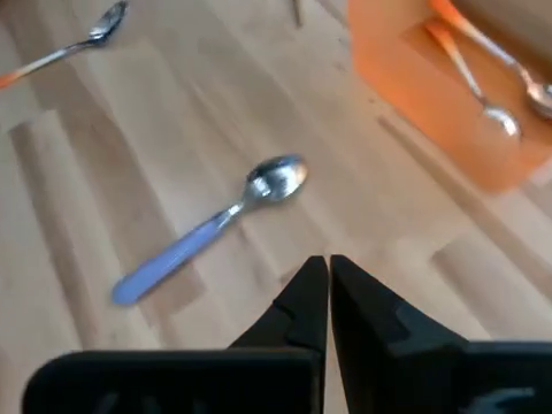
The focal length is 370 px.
distance from camera to the point at (414,22) - 33.4 centimeters.
the point at (414,22) → the point at (144,254) length - 30.7 centimeters.
the point at (357,296) distance from viewpoint - 7.6 centimeters.
